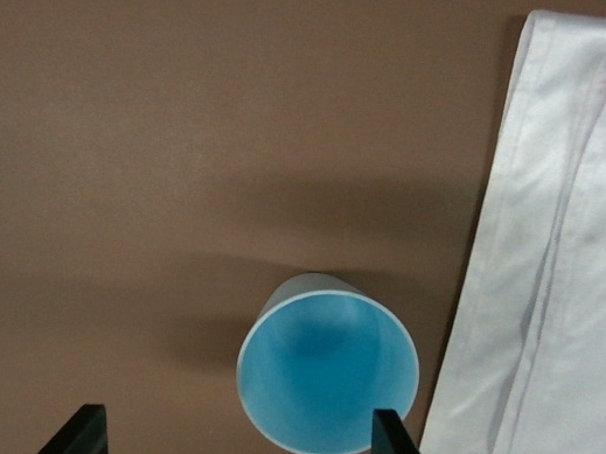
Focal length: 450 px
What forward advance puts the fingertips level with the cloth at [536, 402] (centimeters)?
11.0

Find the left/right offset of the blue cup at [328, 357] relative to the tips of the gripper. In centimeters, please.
right: 4.6

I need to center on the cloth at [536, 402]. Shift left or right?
right

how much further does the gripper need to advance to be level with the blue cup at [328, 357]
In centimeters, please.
10.8

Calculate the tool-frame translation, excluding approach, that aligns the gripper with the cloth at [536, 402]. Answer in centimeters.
right: 17.5; down: 3.6

